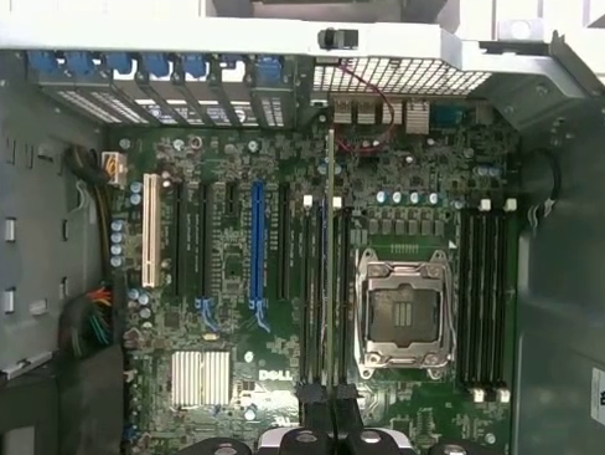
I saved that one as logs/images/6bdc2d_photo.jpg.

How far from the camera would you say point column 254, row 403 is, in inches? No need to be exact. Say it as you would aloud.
fifteen inches
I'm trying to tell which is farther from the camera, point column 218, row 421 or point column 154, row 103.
point column 218, row 421
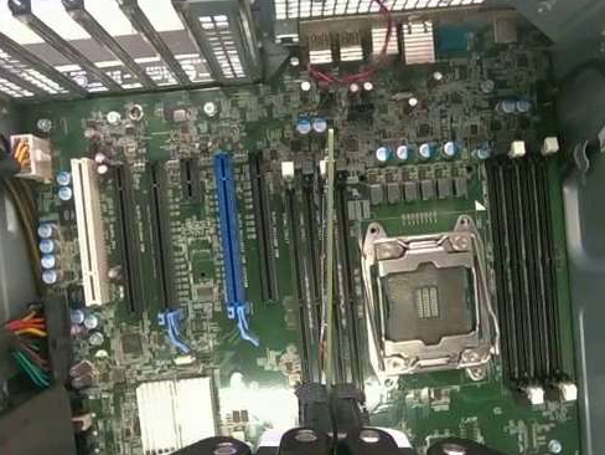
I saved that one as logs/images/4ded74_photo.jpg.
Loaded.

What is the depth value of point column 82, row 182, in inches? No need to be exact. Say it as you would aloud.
eleven inches
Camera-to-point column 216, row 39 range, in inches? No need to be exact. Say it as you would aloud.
nine inches
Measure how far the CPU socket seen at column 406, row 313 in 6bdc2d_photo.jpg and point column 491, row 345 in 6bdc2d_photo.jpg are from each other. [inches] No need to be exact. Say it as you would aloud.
three inches
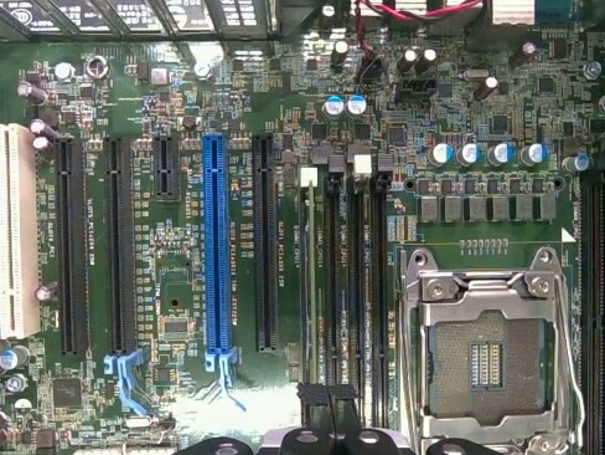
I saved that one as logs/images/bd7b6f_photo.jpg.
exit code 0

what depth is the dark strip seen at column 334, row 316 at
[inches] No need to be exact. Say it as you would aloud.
eight inches
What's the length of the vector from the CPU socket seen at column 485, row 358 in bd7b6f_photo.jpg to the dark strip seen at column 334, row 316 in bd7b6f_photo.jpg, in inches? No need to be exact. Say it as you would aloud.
three inches
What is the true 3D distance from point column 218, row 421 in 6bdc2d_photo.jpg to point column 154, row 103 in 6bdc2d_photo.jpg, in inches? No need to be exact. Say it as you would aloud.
ten inches
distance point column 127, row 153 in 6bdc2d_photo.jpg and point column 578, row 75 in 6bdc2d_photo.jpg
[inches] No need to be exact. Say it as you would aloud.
twelve inches
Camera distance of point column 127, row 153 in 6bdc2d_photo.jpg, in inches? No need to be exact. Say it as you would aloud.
fifteen inches
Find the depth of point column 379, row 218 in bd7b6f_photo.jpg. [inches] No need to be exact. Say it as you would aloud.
eight inches
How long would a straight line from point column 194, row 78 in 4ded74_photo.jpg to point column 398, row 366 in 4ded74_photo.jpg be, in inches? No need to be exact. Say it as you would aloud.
eight inches
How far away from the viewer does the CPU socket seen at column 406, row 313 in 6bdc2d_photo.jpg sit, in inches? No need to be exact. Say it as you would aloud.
fifteen inches
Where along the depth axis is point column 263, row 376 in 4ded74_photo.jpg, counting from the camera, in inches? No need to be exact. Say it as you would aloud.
twelve inches
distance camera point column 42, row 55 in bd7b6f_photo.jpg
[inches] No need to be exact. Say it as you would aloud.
eight inches
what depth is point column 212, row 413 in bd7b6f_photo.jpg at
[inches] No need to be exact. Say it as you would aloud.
eight inches
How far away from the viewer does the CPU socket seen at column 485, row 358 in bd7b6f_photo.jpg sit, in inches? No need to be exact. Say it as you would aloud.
eight inches
